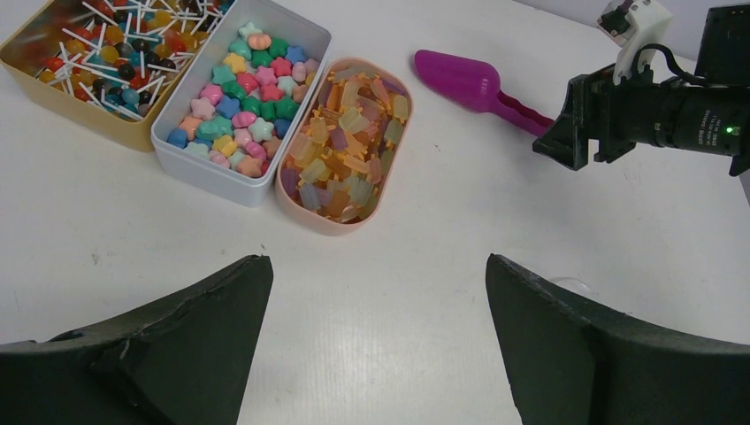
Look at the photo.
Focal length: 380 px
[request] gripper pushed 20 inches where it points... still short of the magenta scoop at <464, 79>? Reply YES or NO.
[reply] NO
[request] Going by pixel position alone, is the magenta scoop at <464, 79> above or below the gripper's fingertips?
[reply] In the frame, the magenta scoop at <464, 79> is above the gripper's fingertips.
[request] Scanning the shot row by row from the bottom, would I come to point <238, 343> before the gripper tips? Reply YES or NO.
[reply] YES.
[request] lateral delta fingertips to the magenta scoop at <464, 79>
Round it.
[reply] Approximately 10 centimeters right.
